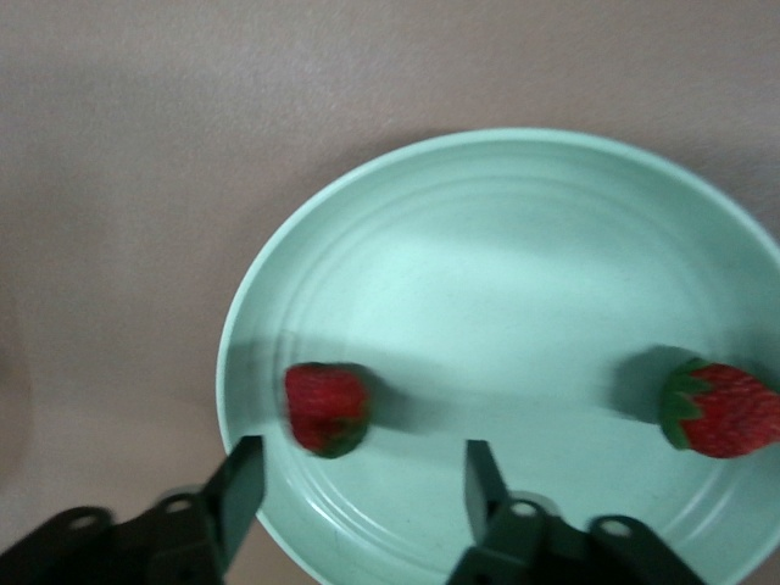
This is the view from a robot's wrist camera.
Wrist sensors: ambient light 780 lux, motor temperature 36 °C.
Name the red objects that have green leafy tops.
They are strawberries.
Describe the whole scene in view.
A pale green round plate sits on a brownish surface, with two red strawberries resting on it, one toward the left and one at the right. Two black gripper fingers reach in from the bottom of the photo. The image is slightly blurry.
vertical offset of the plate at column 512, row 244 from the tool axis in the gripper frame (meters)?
0.080 metres up
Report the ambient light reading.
The ambient light reading is 780 lux.
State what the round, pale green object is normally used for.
It is normally used for holding or serving food.
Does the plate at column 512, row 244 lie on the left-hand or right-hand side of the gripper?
Right
